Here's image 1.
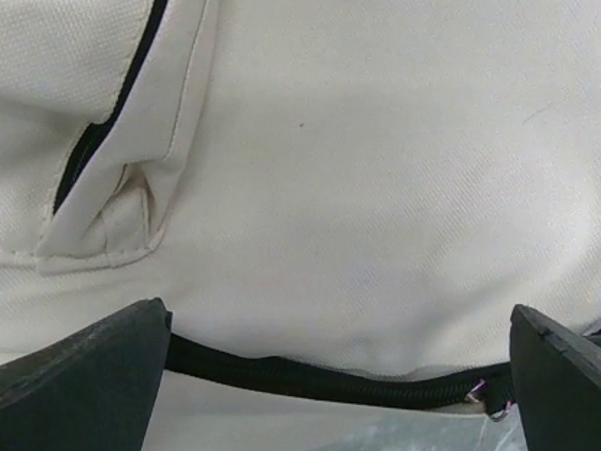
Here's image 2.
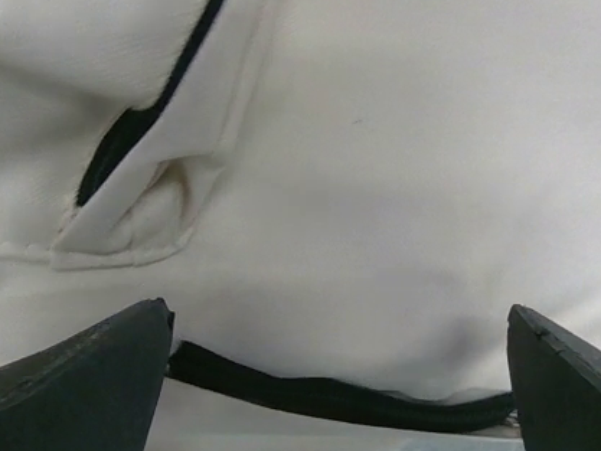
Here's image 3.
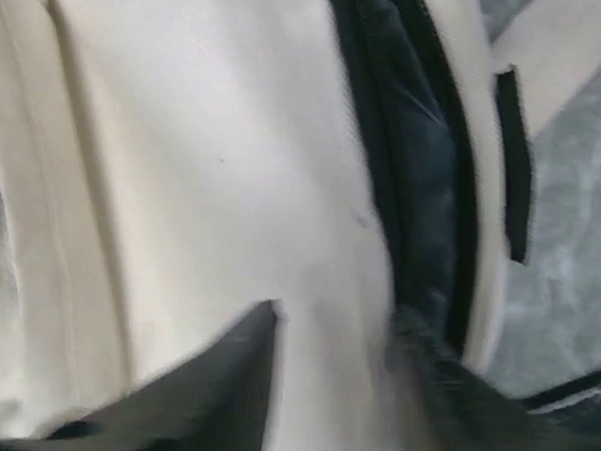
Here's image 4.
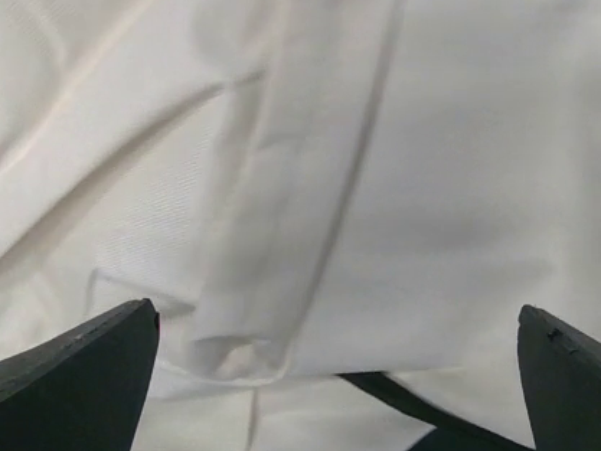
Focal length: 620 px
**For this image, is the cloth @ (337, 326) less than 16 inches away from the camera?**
Yes.

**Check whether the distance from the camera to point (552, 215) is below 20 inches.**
Yes.

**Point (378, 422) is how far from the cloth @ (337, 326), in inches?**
3.5 inches.

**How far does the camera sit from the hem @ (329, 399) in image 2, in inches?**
7.1 inches.

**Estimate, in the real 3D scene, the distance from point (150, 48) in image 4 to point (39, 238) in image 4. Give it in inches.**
3.8 inches.

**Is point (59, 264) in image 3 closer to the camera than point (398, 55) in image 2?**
No.

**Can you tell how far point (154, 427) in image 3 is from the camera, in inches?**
3.0 inches.

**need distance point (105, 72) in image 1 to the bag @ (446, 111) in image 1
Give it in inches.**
3.6 inches.

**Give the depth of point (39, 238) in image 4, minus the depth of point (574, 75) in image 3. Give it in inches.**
-1.8 inches.

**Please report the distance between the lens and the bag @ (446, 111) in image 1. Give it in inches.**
7.0 inches.

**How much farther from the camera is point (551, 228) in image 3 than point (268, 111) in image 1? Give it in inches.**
5.2 inches.

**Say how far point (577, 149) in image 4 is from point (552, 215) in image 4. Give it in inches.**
1.1 inches.

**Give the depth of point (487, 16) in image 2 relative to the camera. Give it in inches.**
6.7 inches.

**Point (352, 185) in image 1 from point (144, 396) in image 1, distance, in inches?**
3.2 inches.

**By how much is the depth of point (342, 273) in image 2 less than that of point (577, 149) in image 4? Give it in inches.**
2.0 inches.

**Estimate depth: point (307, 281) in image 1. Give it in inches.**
7.3 inches.

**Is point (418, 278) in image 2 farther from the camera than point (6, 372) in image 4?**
Yes.

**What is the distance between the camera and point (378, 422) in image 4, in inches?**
12.2 inches.

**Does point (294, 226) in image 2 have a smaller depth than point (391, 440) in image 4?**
Yes.

